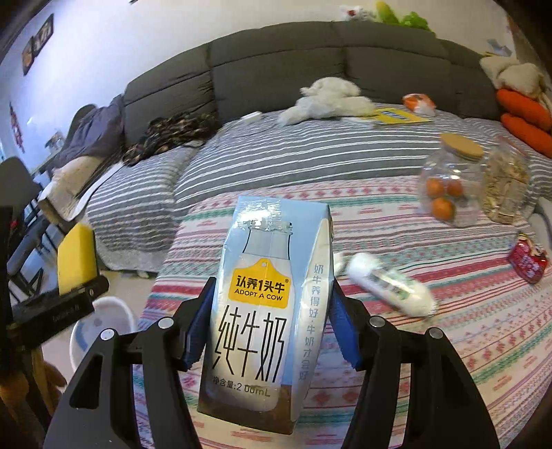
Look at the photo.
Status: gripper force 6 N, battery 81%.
**Tell me if the spot at pixel 131,132 is farther away than the point at 100,323. Answer yes or no.**
yes

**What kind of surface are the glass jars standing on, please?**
They are standing on a table covered with a multicoloured striped cloth.

**how much deeper in the frame is the grey sofa at 293,69 than the point at 390,283**
about 485 millimeters

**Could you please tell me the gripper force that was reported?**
The reported gripper force is 6 N.

**Report the point-to-point distance between the point at 100,323 and the point at 390,283.**
about 519 millimeters

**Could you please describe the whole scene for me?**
A clear, rounded package with an orange label is in front of the black gripper fingers, above a table with a striped cloth. Glass jars, a white bottle-shaped item and a small red object are also on the table. Behind it is a long corner sofa with a striped cover, with a few items lying on it.

